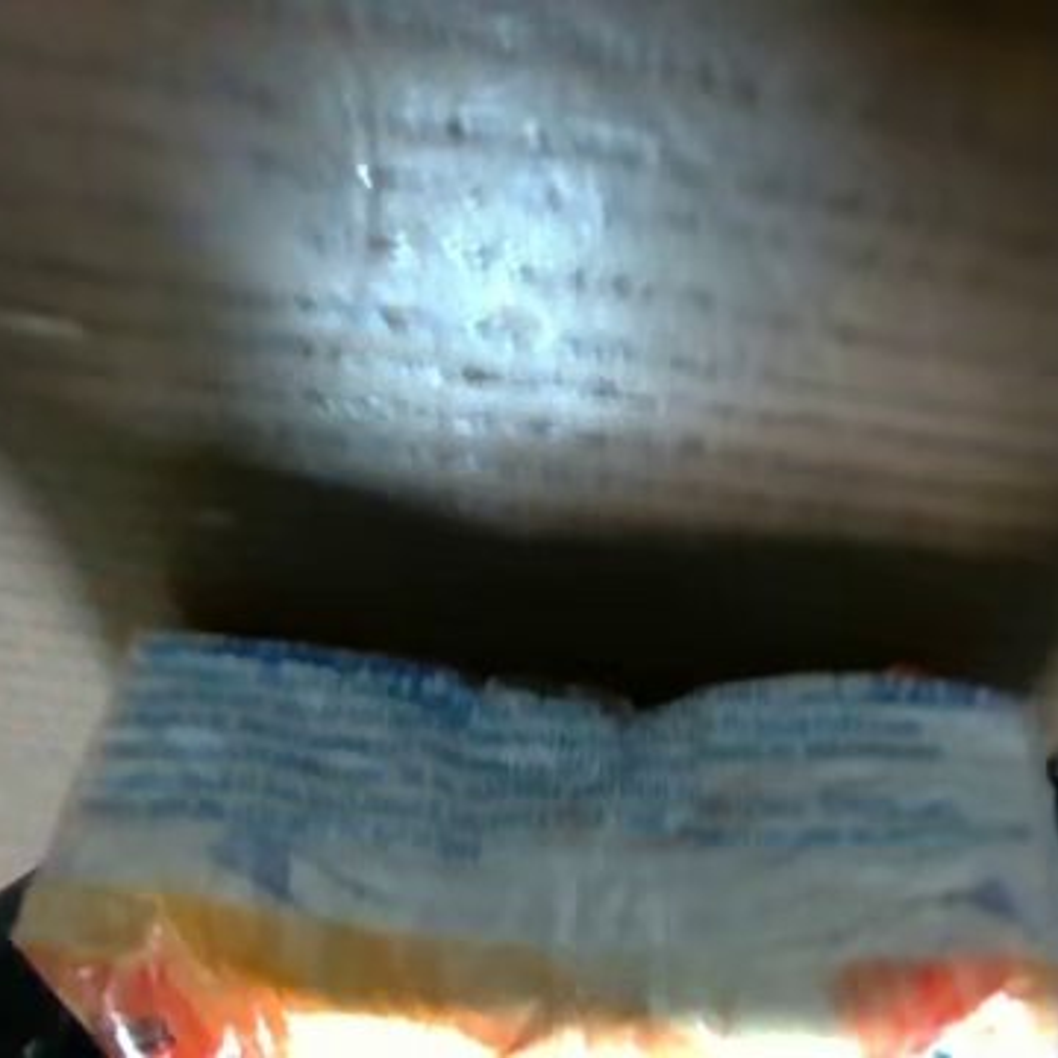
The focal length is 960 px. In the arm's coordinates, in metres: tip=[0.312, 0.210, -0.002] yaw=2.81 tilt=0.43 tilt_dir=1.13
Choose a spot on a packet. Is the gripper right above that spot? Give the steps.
Packet: at (395, 862)
Going straight down, the gripper lands at: (570, 787)
Gap right in the image ≈ -0.011 m
Gap up in the image ≈ 0.031 m, ignoring height (the point only appears below the landing spot because of the viewpoint)
Image right, in the arm's axes = (cos(yaw), sin(yaw)) = (cos(2.81), sin(2.81)) = (-0.946, 0.326)
Image up, in the arm's axes = (-sin(yaw), cos(yaw)) = (-0.326, -0.946)
Move = gap right * image right + gap up * image up = -0.011 * (-0.946, 0.326) + 0.031 * (-0.326, -0.946) = (0.000, -0.033) m
New position = tip + move = (0.312, 0.210) + (0.000, -0.033) = (0.312, 0.177) m
Distance to move = sqrt(0.000^2 + (-0.033)^2) = 0.033 m
Lined up (within 0.02 m)? 0.033 >= 0.02, so no
